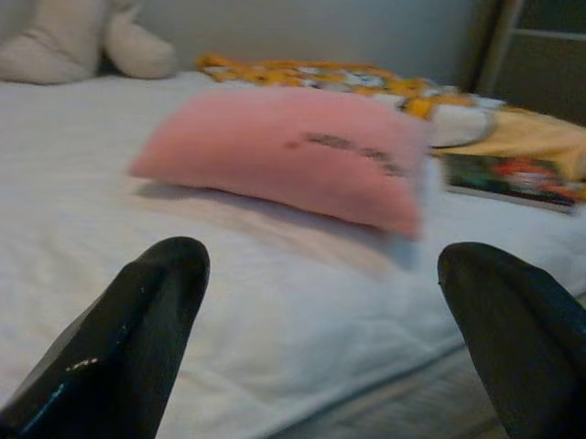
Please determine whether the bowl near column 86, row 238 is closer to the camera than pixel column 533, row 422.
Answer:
Not visible.
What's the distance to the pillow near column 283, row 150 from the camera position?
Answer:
43.2 centimeters.
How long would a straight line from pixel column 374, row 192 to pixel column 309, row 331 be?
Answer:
16.4 centimeters.
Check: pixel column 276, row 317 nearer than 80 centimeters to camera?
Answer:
Yes.
